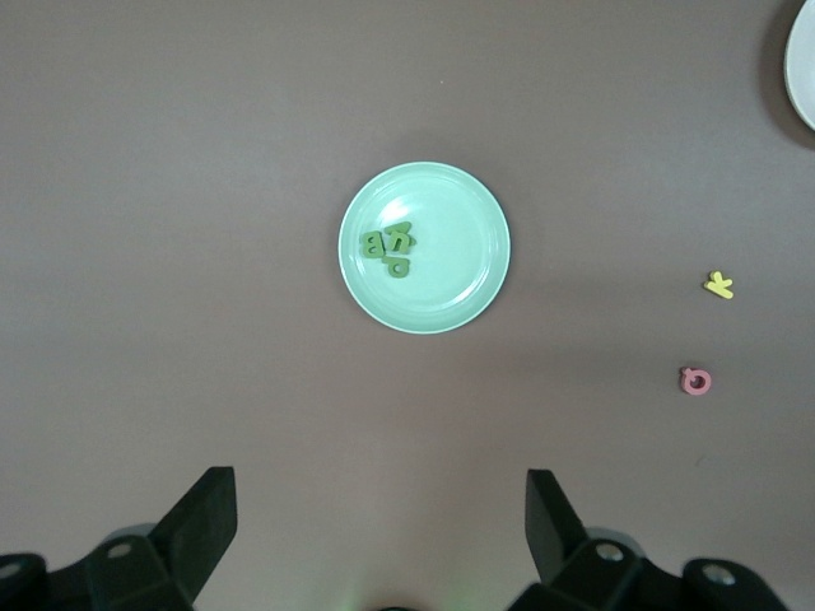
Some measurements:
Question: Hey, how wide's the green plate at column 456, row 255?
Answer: Approx. 19.9 centimeters

